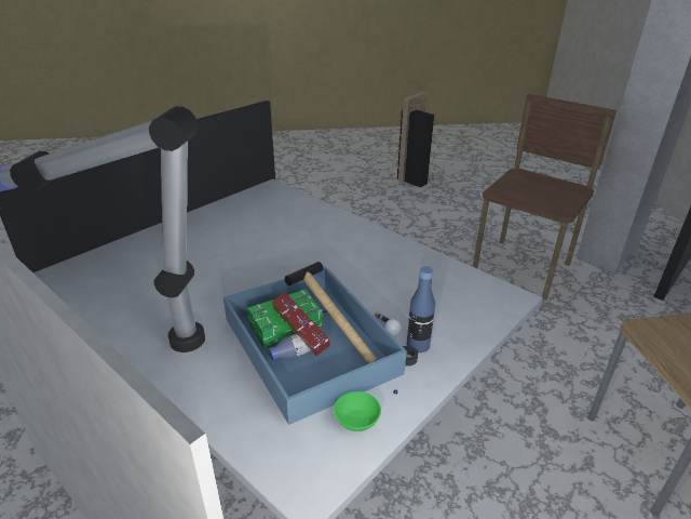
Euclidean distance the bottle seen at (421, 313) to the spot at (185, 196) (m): 0.59
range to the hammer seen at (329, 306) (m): 1.30
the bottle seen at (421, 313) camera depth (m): 1.25
